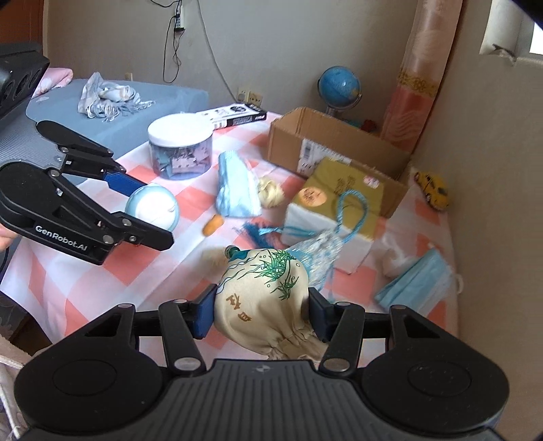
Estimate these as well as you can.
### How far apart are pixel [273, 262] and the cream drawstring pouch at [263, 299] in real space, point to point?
2.2 cm

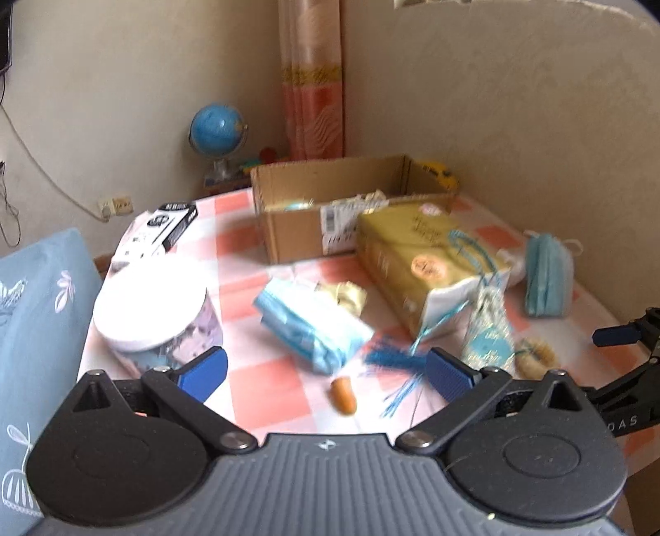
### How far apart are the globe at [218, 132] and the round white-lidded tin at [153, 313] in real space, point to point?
94.9 cm

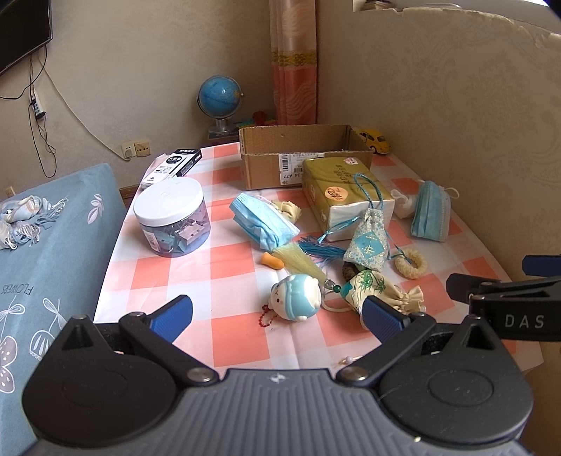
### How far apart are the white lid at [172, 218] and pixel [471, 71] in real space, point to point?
50.7 cm

